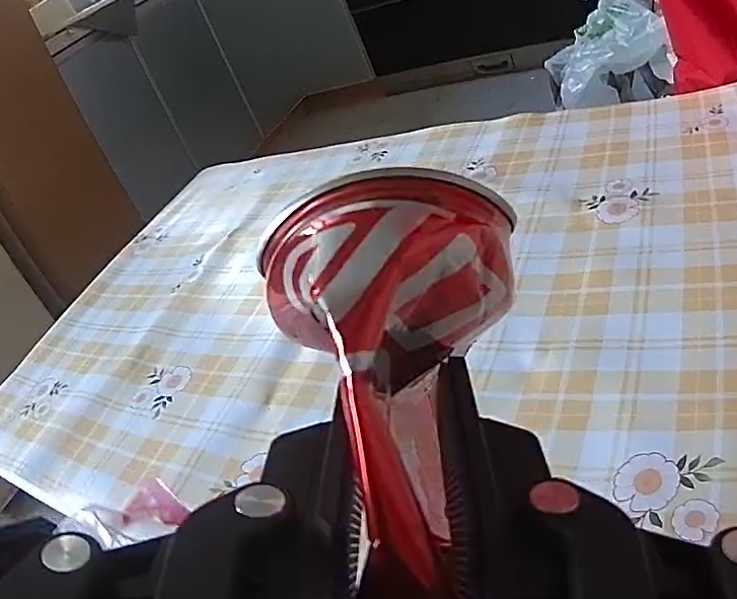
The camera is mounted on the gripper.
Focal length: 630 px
With point column 568, row 93 as zero, what's the depth of point column 350, row 60? A rough figure will do. around 1.0 meters
between point column 481, row 149 and point column 620, row 219 which is further from camera point column 481, row 149
For this image, determine the depth of point column 561, row 7. A rough figure will do. around 1.9 meters
Is point column 533, row 194 or is point column 262, row 122 the farther one from the camera? point column 262, row 122
What is the Euclidean distance between point column 568, row 93 and point column 481, row 149? A rough figure will do. around 0.7 meters
Please compute the straight-line distance between point column 262, row 122 and point column 561, row 7. A rough figure will do. around 1.1 meters
